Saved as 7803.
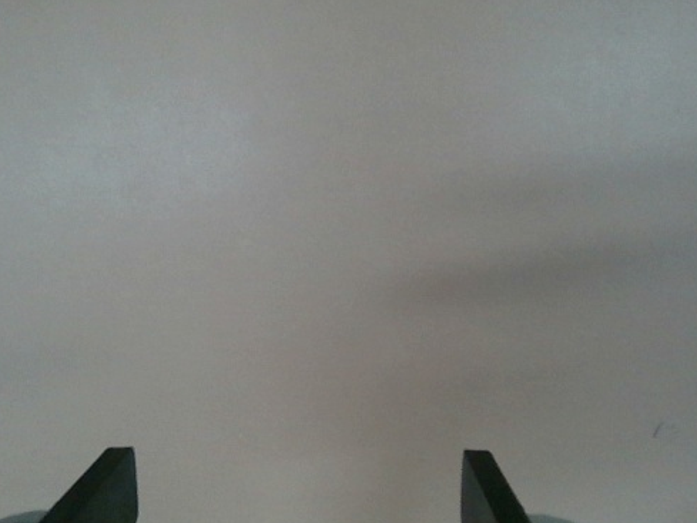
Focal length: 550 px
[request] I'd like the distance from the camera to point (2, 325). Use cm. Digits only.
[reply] 57.7
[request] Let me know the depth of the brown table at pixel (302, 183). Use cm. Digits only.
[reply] 55.4
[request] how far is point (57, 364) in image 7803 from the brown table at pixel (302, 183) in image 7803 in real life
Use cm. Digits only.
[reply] 33.1
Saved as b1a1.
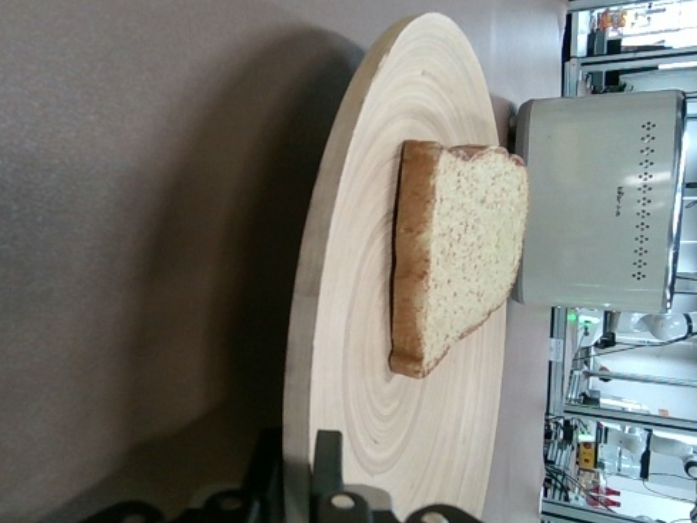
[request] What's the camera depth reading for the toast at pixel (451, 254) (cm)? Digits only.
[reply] 28.5
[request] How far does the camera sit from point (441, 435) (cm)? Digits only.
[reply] 34.3
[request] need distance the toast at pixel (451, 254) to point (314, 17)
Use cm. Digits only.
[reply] 13.1
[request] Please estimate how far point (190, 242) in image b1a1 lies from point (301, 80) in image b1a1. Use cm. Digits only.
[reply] 8.9
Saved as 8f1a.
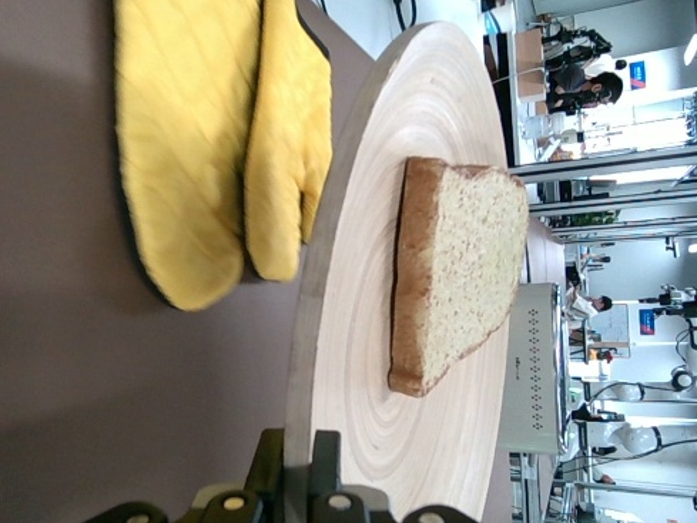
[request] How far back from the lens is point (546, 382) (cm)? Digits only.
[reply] 76.2
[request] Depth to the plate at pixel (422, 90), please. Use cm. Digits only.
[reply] 25.0
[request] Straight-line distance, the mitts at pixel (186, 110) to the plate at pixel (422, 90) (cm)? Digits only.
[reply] 14.9
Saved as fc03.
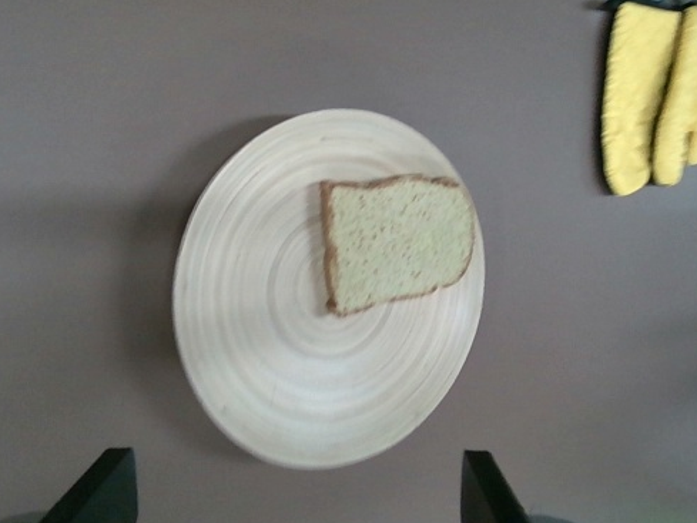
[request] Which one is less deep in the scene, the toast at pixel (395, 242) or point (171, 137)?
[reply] point (171, 137)
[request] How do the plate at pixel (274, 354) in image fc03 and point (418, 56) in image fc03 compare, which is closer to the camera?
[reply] plate at pixel (274, 354) in image fc03
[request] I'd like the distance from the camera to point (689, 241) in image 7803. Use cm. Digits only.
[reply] 57.5
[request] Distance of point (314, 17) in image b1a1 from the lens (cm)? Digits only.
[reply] 22.3
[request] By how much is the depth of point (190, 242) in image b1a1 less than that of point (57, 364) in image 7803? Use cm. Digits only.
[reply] 42.4
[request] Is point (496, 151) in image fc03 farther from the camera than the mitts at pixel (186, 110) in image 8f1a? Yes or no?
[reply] yes
